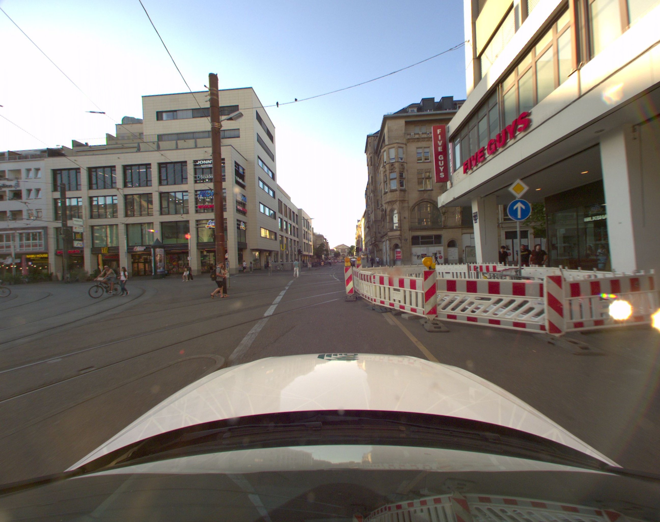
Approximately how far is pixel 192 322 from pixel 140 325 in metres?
1.25

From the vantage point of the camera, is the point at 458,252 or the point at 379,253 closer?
the point at 458,252

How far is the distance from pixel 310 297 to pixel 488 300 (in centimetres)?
614

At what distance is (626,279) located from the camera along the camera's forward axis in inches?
180

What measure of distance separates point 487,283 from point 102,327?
9.14 meters

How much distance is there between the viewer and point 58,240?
38.2 meters

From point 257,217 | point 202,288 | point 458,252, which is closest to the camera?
point 202,288

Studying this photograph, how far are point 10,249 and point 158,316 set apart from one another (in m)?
53.7

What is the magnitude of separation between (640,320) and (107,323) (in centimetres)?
1217

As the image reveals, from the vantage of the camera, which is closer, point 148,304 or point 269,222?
point 148,304

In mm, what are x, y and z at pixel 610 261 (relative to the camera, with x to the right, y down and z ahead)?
(6394, 36, 5724)

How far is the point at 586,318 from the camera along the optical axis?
447cm

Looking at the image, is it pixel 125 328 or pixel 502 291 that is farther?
pixel 125 328

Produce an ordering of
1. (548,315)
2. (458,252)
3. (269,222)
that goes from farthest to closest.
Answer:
1. (269,222)
2. (458,252)
3. (548,315)

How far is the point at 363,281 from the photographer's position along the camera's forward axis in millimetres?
9101

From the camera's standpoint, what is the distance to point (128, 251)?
123 feet

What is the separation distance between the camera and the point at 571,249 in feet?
40.7

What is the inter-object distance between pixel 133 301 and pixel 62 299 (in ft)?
19.8

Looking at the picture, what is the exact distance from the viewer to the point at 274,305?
8337mm

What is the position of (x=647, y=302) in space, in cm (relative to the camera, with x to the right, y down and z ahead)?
(669, 91, 529)

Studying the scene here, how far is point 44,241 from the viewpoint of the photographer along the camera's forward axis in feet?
123

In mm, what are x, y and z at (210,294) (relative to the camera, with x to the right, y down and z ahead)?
(-5703, 1562, 11366)

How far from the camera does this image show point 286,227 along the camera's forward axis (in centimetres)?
6890
